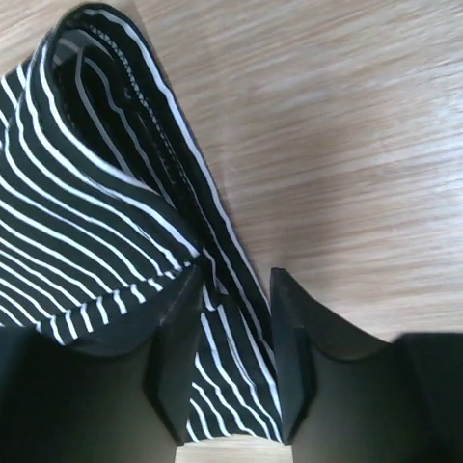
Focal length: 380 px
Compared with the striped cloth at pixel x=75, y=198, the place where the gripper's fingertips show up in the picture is lower.
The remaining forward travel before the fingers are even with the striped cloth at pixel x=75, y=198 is 0.9 centimetres.
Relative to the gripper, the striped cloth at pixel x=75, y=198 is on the left.
